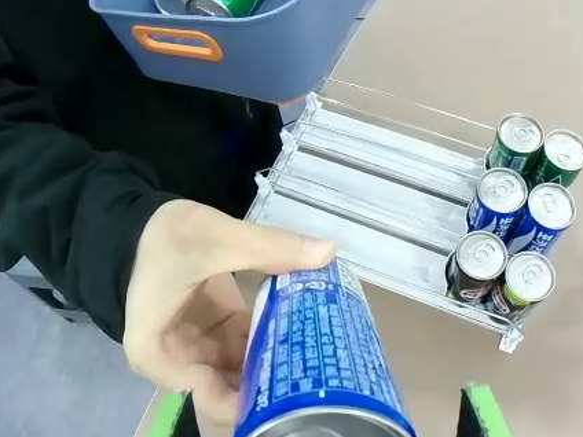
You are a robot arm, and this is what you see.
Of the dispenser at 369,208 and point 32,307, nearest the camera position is the dispenser at 369,208.
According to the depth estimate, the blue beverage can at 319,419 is 4.0in from the camera.
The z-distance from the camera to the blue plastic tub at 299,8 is 12.0in.
